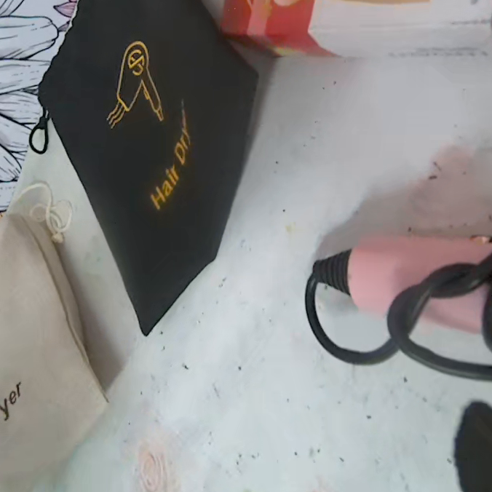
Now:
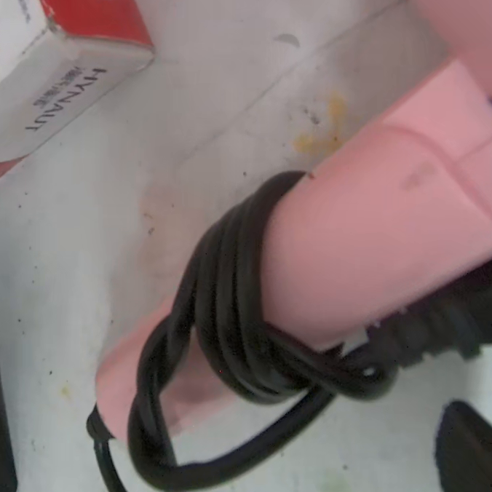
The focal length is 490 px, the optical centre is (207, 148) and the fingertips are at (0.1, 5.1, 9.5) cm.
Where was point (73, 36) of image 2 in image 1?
out of view
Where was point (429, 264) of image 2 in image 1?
out of view
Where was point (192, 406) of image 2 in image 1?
[428, 317]
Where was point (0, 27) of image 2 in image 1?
out of view
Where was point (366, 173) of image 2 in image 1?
out of view
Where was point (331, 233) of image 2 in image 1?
out of view
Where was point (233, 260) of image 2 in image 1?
out of view
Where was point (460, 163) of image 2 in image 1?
out of view
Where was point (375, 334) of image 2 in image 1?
out of view
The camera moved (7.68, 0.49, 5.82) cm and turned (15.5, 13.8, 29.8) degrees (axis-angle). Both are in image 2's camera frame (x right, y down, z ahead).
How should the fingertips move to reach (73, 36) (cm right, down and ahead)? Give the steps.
In image 1: out of view, so can't triangulate
Estimated depth ≈ 13.5 cm
Right of the camera ≈ -3.7 cm
Down from the camera ≈ -2.9 cm
From the fingertips = (right, down, depth) - fingertips = (-3.7, -2.9, 13.5) - (0.1, 5.1, 9.5) = (-3.8, -8.0, 4.0) cm
Between the fingers? no
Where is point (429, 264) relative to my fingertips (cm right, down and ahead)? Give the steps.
In image 1: out of view, so can't triangulate
Estimated depth ≈ 8.9 cm
Right of the camera = (x - centre x) × depth / focal length = (429 - 207) × 8.9 / 490 = 4.0 cm
Down from the camera = (y - centre y) × depth / focal length = (264 - 148) × 8.9 / 490 = 2.1 cm
From the fingertips = (right, down, depth) - fingertips = (4.0, 2.1, 8.9) - (0.1, 5.1, 9.5) = (3.9, -3.0, -0.6) cm
Between the fingers? no
